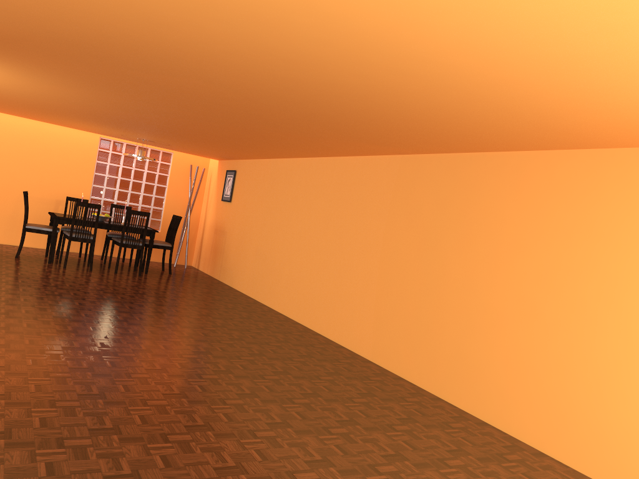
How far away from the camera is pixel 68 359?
324cm

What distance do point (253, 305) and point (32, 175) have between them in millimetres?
3907

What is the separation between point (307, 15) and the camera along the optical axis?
1834 millimetres

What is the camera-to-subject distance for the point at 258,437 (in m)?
2.60

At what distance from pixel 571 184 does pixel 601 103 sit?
3.35ft

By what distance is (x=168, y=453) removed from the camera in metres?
2.28

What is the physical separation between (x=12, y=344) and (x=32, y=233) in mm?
4952

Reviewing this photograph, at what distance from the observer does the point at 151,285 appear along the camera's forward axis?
250 inches

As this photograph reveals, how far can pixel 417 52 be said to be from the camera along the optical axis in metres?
2.00

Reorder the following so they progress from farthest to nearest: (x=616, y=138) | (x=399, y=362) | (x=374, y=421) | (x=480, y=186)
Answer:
1. (x=399, y=362)
2. (x=480, y=186)
3. (x=374, y=421)
4. (x=616, y=138)

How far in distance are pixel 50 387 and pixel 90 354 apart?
25.2 inches

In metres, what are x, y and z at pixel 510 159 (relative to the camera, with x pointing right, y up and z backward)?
(1.23, 0.52, -3.57)

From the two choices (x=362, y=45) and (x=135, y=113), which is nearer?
(x=362, y=45)

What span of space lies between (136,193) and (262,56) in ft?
21.2

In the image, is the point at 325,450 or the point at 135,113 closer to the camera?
the point at 325,450

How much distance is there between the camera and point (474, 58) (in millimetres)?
1957

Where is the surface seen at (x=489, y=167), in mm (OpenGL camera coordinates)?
(1141, 484, -3715)

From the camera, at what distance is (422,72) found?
2.22m

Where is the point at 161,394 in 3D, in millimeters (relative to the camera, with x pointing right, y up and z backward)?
(-841, -824, -2941)

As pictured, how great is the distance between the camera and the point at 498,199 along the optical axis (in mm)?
3610

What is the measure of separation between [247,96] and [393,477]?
2.23 meters

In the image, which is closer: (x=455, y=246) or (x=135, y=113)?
(x=455, y=246)

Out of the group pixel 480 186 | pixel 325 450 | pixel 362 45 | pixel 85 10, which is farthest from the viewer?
pixel 480 186
